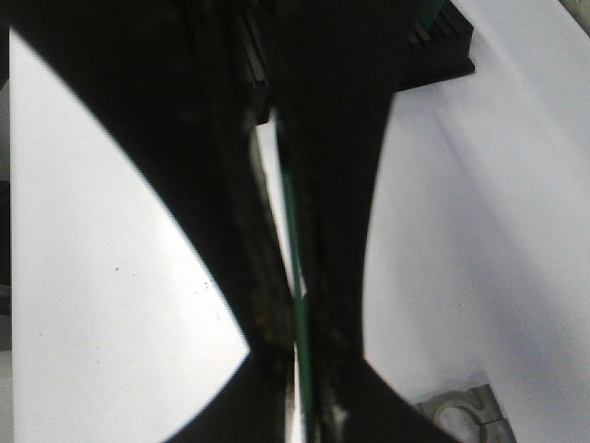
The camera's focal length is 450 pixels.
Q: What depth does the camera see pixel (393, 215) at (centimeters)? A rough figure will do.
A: 32 cm
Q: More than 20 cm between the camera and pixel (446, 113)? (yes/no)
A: Yes
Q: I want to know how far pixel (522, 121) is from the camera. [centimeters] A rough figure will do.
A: 35 cm
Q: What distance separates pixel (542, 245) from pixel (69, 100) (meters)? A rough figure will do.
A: 0.37 m
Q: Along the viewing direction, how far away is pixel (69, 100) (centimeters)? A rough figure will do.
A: 37 cm
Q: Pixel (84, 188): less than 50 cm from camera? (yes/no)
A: Yes
